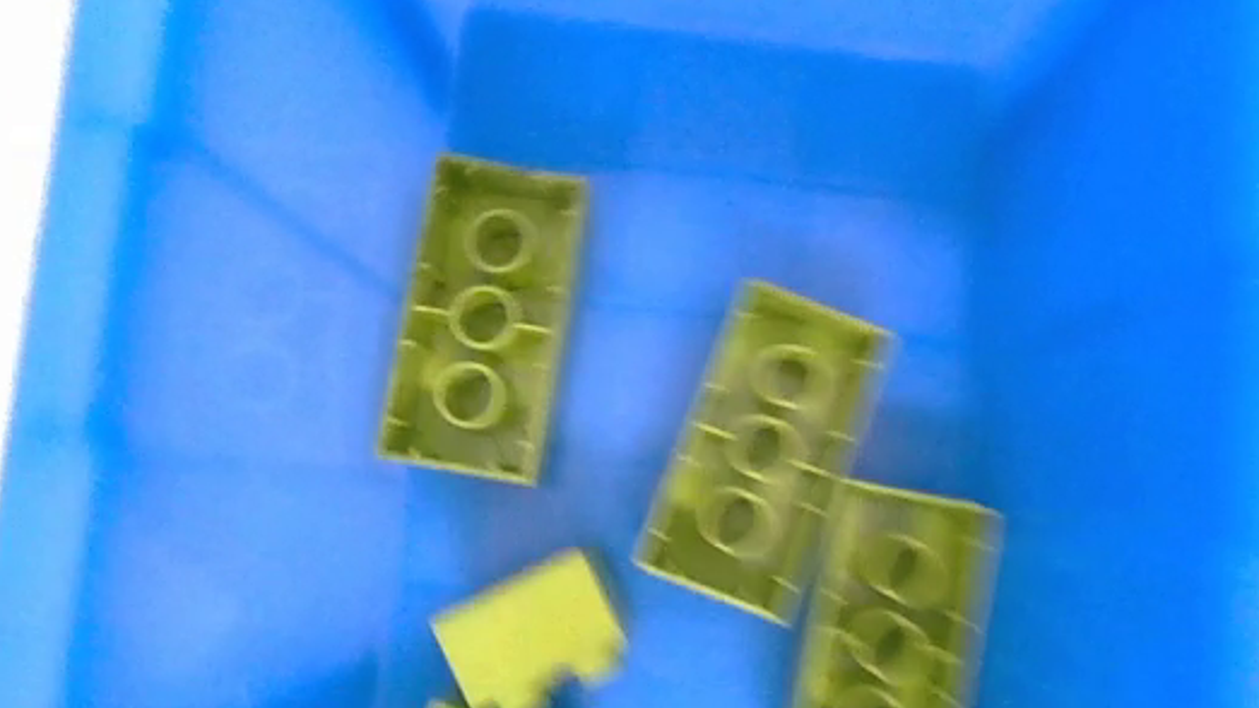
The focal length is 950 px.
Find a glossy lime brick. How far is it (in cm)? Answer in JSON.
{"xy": [485, 328], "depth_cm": 19.8}
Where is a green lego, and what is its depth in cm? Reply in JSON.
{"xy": [901, 600], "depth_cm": 19.3}
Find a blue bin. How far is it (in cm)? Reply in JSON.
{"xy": [1132, 128], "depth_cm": 15.4}
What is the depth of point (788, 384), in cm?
19.8
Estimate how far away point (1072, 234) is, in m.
0.17
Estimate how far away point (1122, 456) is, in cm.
14.7
